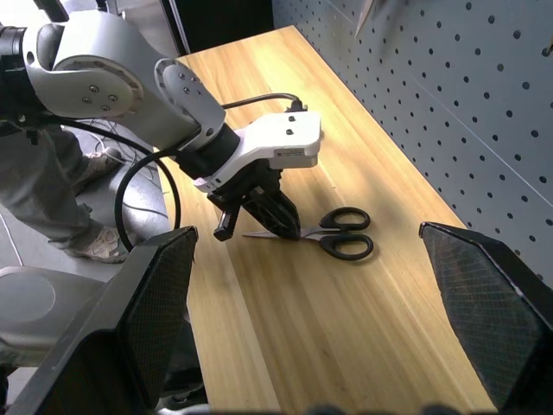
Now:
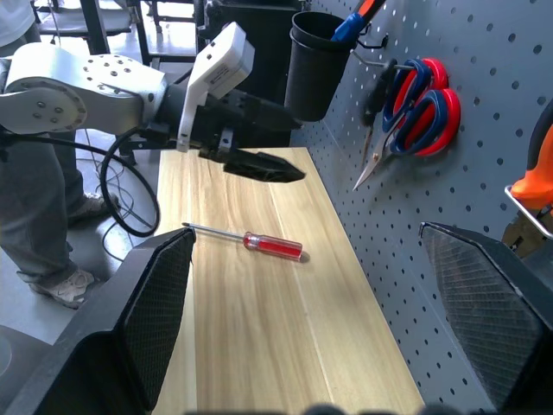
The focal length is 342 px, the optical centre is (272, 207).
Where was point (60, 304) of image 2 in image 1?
[99, 262]
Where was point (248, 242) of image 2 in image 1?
hidden
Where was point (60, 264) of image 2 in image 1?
[82, 224]
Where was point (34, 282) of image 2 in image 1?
[68, 247]
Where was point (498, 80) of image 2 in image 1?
out of view
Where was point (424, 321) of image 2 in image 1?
[465, 152]
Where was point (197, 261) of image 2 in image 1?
hidden
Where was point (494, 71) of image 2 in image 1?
out of view
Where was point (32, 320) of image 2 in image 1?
hidden
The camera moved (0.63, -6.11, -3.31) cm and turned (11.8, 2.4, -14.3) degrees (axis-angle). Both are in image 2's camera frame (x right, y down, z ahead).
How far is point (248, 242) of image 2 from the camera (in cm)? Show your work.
Match in image 1: hidden, so can't triangulate
Depth by eye ~ 49.1 cm
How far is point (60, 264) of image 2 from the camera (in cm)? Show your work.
Match in image 1: (82, 224)
Lens distortion: small
Without the rotation = (82, 224) rotated by (-11.8, -2.4, 14.3) degrees = (52, 245)
Shift in y = 245 - 264 = -19 px
Pixels from centre = 245 - 207 = 38 px
Depth = (focal length * move down - pixels from centre * move ahead) / shift = (342 * (-6.11) - 38 * (-3.31)) / (-19) = (-2089.62 - (-125.78)) / (-19) = -1963.84 / (-19) = 103.4 cm
